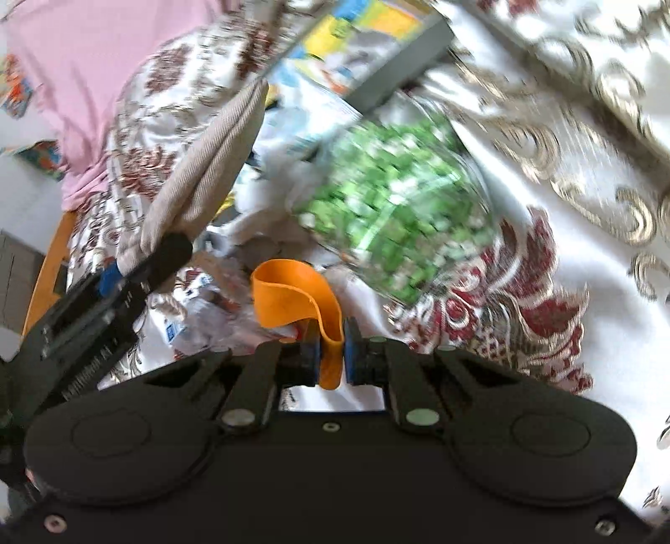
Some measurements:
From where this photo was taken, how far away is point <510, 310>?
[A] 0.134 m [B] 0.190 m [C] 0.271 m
B

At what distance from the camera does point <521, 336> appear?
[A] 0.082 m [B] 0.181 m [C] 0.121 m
B

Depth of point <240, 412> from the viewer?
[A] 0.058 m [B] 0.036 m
A

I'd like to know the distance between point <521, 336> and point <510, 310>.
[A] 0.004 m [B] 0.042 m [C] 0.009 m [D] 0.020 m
D

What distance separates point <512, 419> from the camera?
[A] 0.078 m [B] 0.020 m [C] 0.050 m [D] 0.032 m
C

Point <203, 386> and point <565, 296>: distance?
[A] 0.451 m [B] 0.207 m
B

